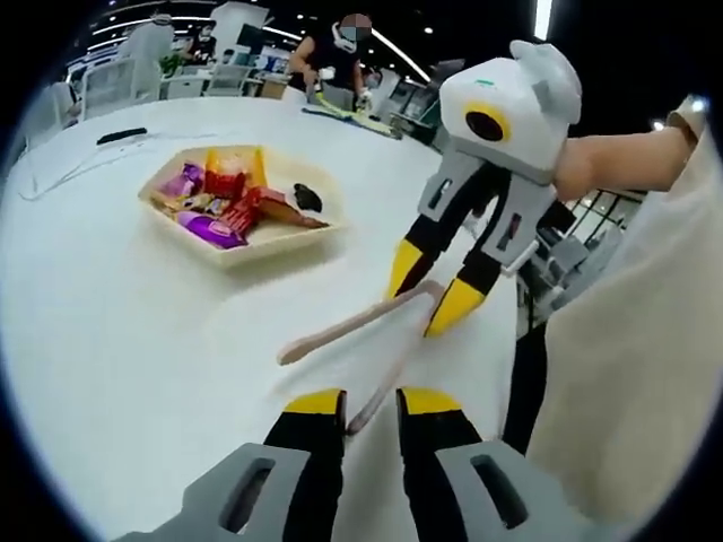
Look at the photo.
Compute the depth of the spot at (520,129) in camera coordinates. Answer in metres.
0.086m
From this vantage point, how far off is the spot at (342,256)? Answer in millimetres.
226mm
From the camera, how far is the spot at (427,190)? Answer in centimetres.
16.6cm
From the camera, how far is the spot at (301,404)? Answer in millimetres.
85mm
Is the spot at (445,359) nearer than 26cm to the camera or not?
yes
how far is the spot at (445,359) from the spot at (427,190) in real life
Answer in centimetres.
13.8cm
